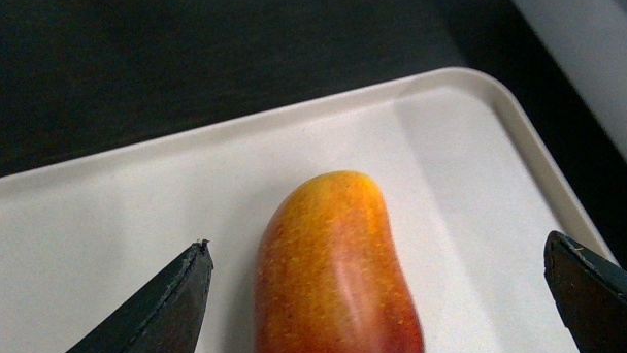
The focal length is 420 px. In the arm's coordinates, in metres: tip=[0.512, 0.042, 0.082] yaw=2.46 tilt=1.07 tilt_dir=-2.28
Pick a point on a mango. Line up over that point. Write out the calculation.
Mango: at (336, 318)
Going straight down, the gripper lands at: (361, 291)
Offset right in the picture: about -0.008 m
Offset up in the picture: about -0.009 m
Picture right, in the arm's axes = (cos(yaw), sin(yaw)) = (cos(2.46), sin(2.46)) = (-0.777, 0.630)
Picture up, in the arm's axes = (-sin(yaw), cos(yaw)) = (-0.630, -0.777)
Move = offset right * picture right + offset up * picture up = -0.008 * (-0.777, 0.630) + (-0.009) * (-0.630, -0.777) = (0.012, 0.002) m
Goal = tip + move = (0.512, 0.042) + (0.012, 0.002) = (0.524, 0.044) m
Length of the move = sqrt(0.012^2 + 0.002^2) = 0.012 m
Lined up before the move (within 0.02 m)? 0.012 < 0.02, so yes
